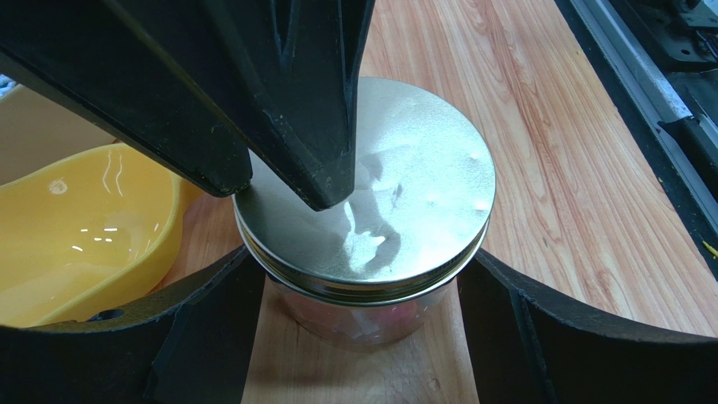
the surface at <427, 357> distance to camera - 5.8 in
range to the surface at <381, 351> - 5.8 in
3D dist the surface at <74, 195> to the surface at <427, 357> - 6.0 in
est. distance the surface at <381, 351> to the surface at <99, 28> - 5.3 in
depth order the surface at <99, 28> vs the surface at <174, 20> - farther - The surface at <99, 28>
the surface at <74, 195> depth value - 5.5 in
distant one of the surface at <25, 361>, the surface at <165, 215> - The surface at <165, 215>
